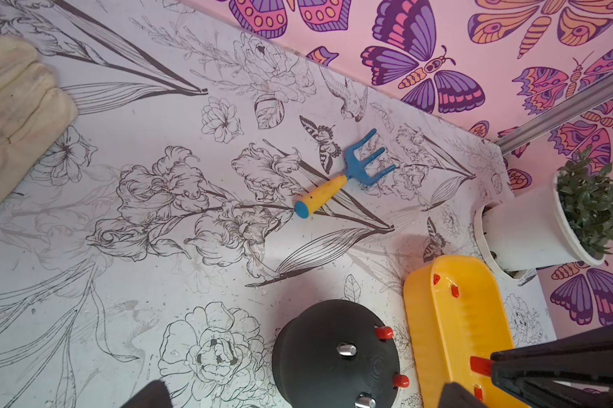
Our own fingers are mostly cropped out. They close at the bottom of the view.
**Question:** lateral offset of the beige glove at (0, 111) from the end effector's fingertips. (Unit: inches) Write numbers in words.
**Answer:** Eleven inches left

**Question:** is it lined up with the yellow handle at (309, 204) within 0.8 inches or not
Yes or no?
**Answer:** No

**Question:** In gripper-forward terms, how far away is the yellow handle at (309, 204) from the tips in inches? Write numbers in words.
**Answer:** Eleven inches

**Question:** To point directly at the beige glove at (0, 111), which way does the arm need to shift in the wrist camera view, upward or downward?
**Answer:** Up

